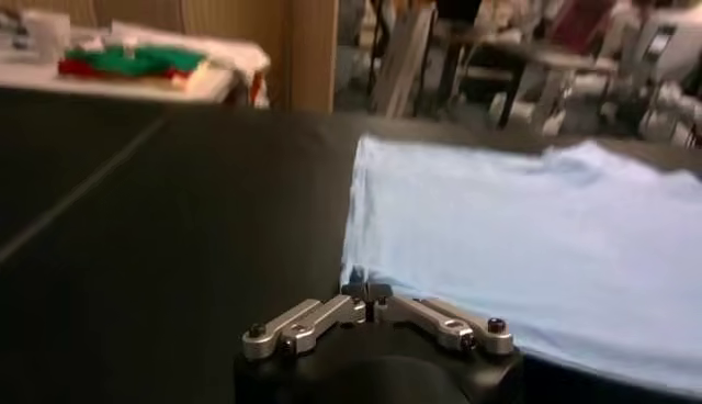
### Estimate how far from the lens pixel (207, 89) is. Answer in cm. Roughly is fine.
Around 77 cm.

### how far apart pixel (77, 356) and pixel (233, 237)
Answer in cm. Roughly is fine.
I get 15 cm.

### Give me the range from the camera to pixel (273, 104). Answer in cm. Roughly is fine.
Looks like 204 cm.

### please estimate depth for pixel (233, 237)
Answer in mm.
Close to 359 mm.

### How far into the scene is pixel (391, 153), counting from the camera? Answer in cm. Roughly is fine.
55 cm from the camera.

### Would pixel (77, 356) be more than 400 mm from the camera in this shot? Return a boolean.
False

